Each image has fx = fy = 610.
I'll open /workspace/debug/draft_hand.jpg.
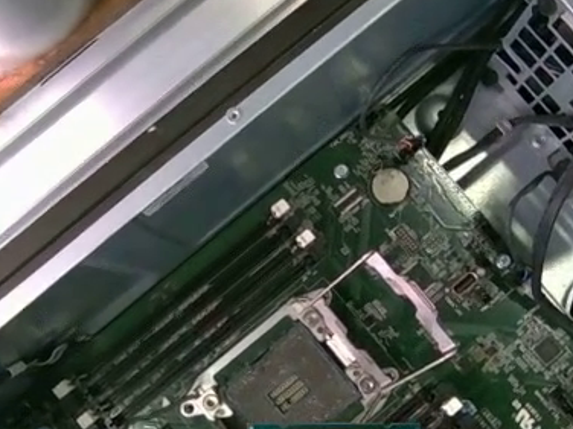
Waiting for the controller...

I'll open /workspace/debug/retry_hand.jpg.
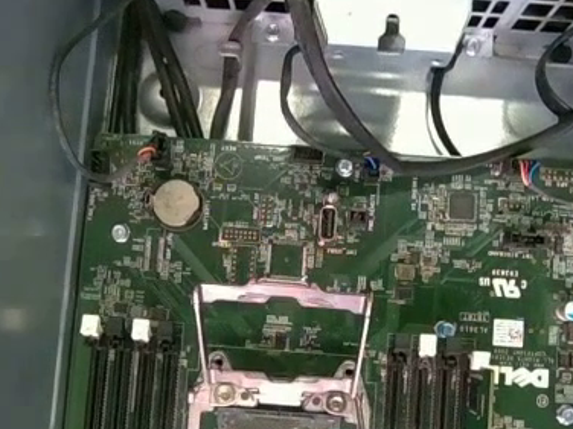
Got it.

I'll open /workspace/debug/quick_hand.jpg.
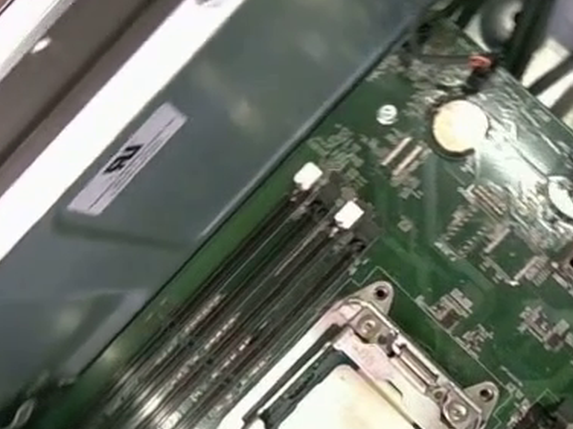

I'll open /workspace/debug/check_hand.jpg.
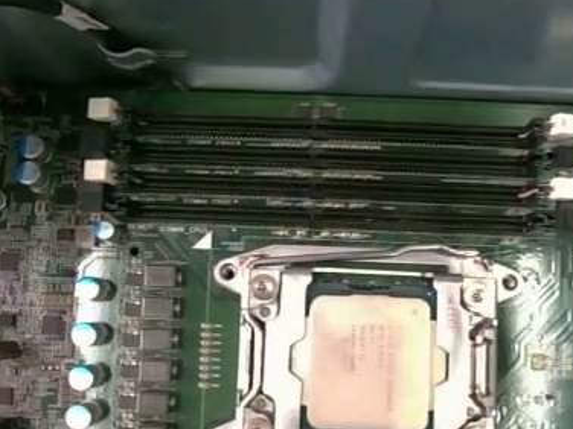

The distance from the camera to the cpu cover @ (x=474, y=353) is 190 millimeters.
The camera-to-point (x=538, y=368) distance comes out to 194 millimeters.
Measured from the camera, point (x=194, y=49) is 197 millimeters away.
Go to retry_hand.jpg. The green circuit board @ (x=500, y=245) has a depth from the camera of 258 millimeters.
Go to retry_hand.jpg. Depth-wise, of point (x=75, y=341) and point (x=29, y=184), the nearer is point (x=29, y=184).
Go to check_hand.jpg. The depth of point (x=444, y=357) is 189 millimeters.
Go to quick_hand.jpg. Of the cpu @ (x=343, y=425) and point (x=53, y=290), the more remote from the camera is the cpu @ (x=343, y=425).
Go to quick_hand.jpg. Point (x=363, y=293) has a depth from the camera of 231 millimeters.
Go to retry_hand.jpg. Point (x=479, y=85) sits 285 millimeters from the camera.
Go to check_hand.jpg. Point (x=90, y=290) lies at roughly 194 millimeters from the camera.
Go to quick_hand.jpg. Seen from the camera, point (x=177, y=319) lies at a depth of 234 millimeters.
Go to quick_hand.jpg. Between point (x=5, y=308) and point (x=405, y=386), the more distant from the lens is point (x=405, y=386).
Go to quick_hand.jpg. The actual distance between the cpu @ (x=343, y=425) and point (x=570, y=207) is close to 120 millimeters.
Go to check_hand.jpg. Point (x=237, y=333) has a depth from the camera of 198 millimeters.
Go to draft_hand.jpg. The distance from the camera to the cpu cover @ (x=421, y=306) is 319 millimeters.
